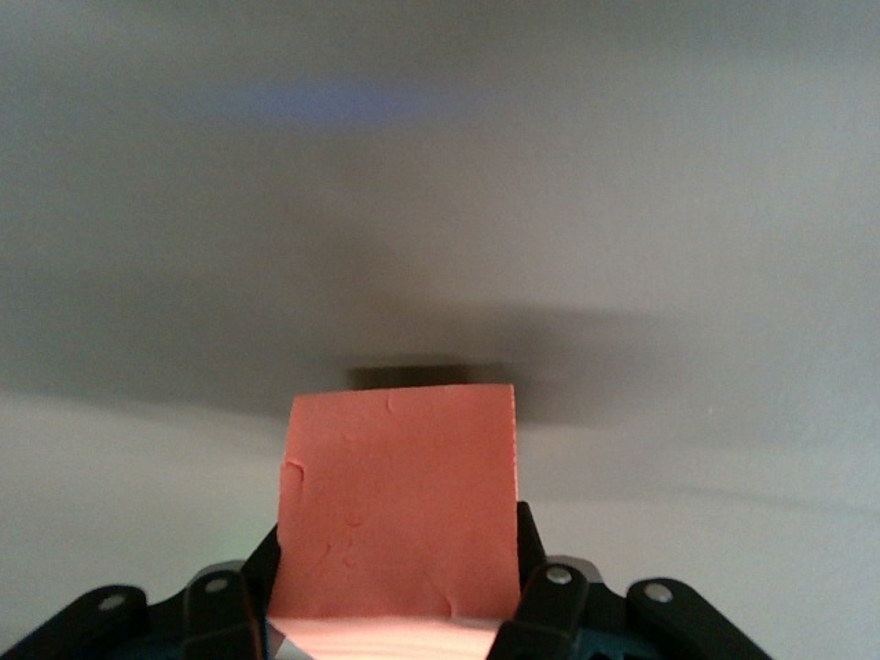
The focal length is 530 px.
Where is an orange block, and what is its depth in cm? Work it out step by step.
Location: (399, 508)
Opposite edges: (279, 512), (515, 499)
Size in pixels = √((515 - 279)² + (512 - 499)²) = 236 px
Physical size ≈ 5.9 cm
Depth = focal length × physical size / size in pixels = 530 × 5.9 / 236 = 13.2 cm
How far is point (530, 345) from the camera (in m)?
0.147
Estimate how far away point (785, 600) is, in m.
0.258
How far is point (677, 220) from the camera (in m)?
0.115
